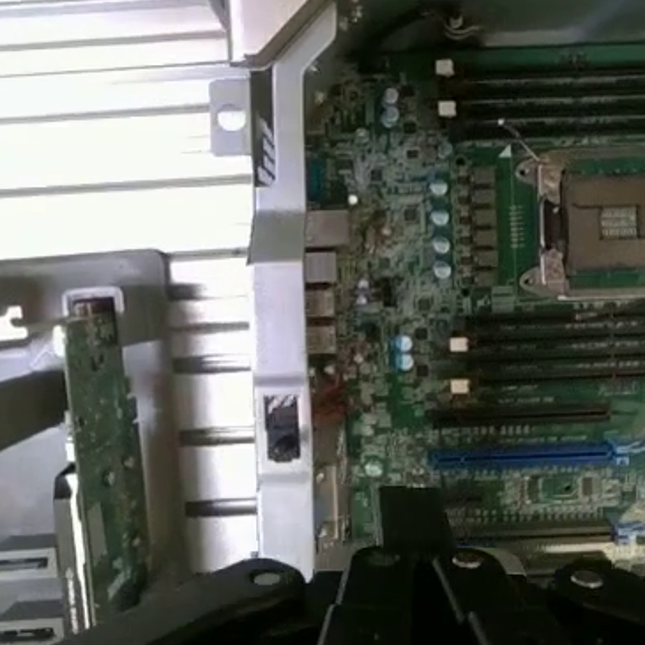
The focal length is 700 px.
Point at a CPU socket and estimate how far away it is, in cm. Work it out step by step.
Pixel: (626, 214)
Edge pixels: (618, 149), (623, 297)
Size in pixels = √((623 − 618)² + (297 − 149)²) = 148 px
True size ≈ 7.6 cm
Depth = focal length × true size / size in pixels = 700 × 7.6 / 148 = 35.9 cm
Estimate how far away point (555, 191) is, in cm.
35.2
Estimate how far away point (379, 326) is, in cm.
35.6
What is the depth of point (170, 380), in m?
0.378
